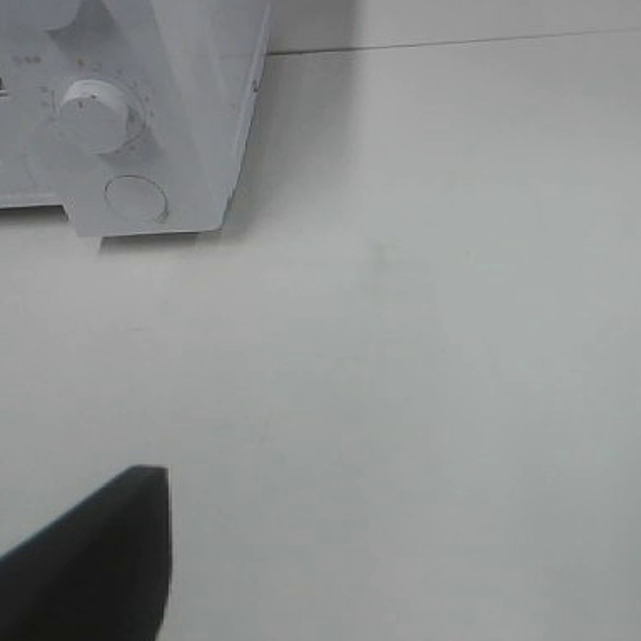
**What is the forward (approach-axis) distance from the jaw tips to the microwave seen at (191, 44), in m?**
0.401

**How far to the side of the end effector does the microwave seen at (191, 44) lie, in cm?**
12.3 left

